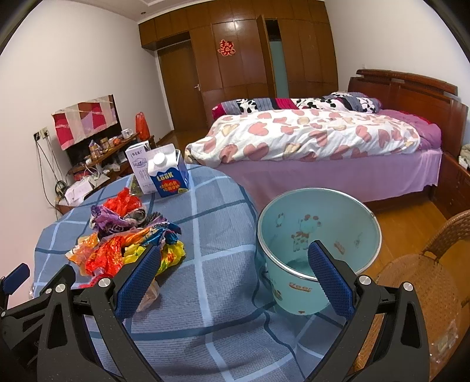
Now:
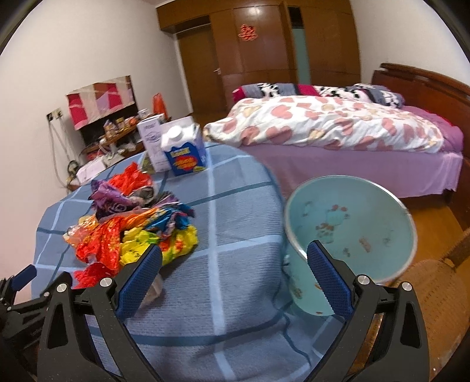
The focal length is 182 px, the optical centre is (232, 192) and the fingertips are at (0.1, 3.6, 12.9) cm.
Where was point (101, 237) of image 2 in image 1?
[106, 253]
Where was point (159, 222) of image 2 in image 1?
[153, 239]
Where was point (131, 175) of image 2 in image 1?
[124, 199]
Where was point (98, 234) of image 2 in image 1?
[103, 250]
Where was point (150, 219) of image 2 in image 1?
[145, 237]
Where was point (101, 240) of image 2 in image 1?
[107, 256]
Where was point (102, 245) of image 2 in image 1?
[108, 260]
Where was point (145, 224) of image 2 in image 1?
[141, 241]
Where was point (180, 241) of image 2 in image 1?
[170, 254]
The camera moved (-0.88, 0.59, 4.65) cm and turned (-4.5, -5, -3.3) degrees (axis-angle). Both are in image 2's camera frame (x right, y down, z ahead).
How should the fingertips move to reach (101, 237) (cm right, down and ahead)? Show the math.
Same point in image 1: (106, 253)
Lens distortion: too large to triangulate
Depth: about 14.5 cm
Right of the camera: about -13.2 cm
Down from the camera: about 4.5 cm
From the fingertips = (right, down, depth) - fingertips = (-13.2, 4.5, 14.5) - (0.1, 3.6, 12.9) = (-13.3, 0.9, 1.6) cm
Between the fingers? no
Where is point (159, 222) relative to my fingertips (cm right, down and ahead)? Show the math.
Same point in image 1: (153, 239)
Lens distortion: too large to triangulate
Depth: about 18.4 cm
Right of the camera: about -7.9 cm
Down from the camera: about 3.3 cm
From the fingertips = (right, down, depth) - fingertips = (-7.9, 3.3, 18.4) - (0.1, 3.6, 12.9) = (-8.0, -0.3, 5.5) cm
Between the fingers? no
